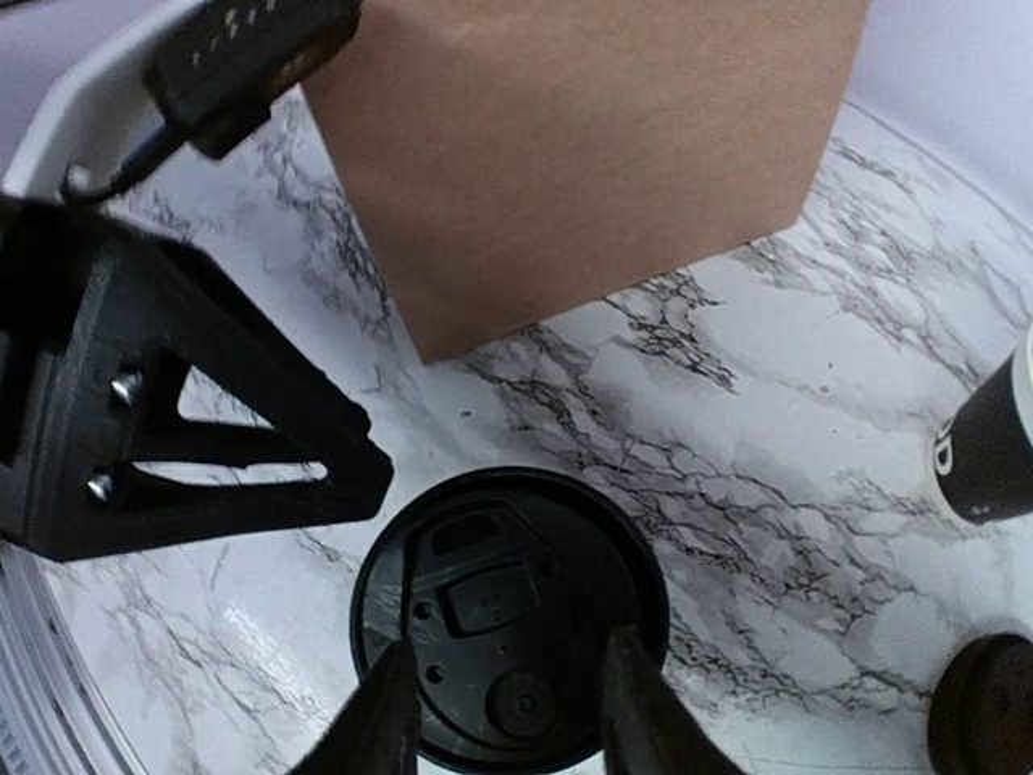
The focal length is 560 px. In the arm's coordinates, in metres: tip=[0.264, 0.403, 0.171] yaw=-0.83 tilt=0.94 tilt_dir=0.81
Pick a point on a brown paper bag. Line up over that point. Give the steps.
Brown paper bag: pixel (539, 154)
Where the gripper would land: (521, 662)
Gap right in the image ≈ 0.012 m
Gap up in the image ≈ 0.188 m
Image right, in the arm's axes = (cos(yaw), sin(yaw)) = (cos(-0.83), sin(-0.83)) = (0.675, -0.738)
Image up, in the arm's axes = (-sin(yaw), cos(yaw)) = (0.738, 0.675)
Move = gap right × image right + gap up × image up = 0.012 × (0.675, -0.738) + 0.188 × (0.738, 0.675) = (0.147, 0.118) m
Target = tip + move = (0.264, 0.403) + (0.147, 0.118) = (0.411, 0.521) m
Distance to move = √(0.147² + 0.118²) = 0.189 m
Lined up before moving (within 0.02 m)? 0.189 ≥ 0.02, so no
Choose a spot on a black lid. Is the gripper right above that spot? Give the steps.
Black lid: pixel (510, 569)
Where the gripper would land: (521, 662)
Gap right in the image ≈ -0.002 m
Gap up in the image ≈ 0.023 m
Image right, in the arm's axes = (cos(yaw), sin(yaw)) = (cos(-0.83), sin(-0.83)) = (0.675, -0.738)
Image up, in the arm's axes = (-sin(yaw), cos(yaw)) = (0.738, 0.675)
Move = gap right × image right + gap up × image up = -0.002 × (0.675, -0.738) + 0.023 × (0.738, 0.675) = (0.016, 0.017) m
Target = tip + move = (0.264, 0.403) + (0.016, 0.017) = (0.280, 0.420) m
Distance to move = √(0.016² + 0.017²) = 0.023 m
Lined up (within 0.02 m)? 0.023 ≥ 0.02, so no
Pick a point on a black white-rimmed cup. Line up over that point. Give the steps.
Black white-rimmed cup: pixel (980, 456)
Where the gripper would land: (521, 662)
Gap right in the image ≈ 0.217 m
Gap up in the image ≈ 0.059 m
Image right, in the arm's axes = (cos(yaw), sin(yaw)) = (cos(-0.83), sin(-0.83)) = (0.675, -0.738)
Image up, in the arm's axes = (-sin(yaw), cos(yaw)) = (0.738, 0.675)
Move = gap right × image right + gap up × image up = 0.217 × (0.675, -0.738) + 0.059 × (0.738, 0.675) = (0.190, -0.120) m
Target = tip + move = (0.264, 0.403) + (0.190, -0.120) = (0.454, 0.283) m
Distance to move = √(0.190² + (-0.120)²) = 0.225 m
Lined up before moving (within 0.02 m)? 0.225 ≥ 0.02, so no
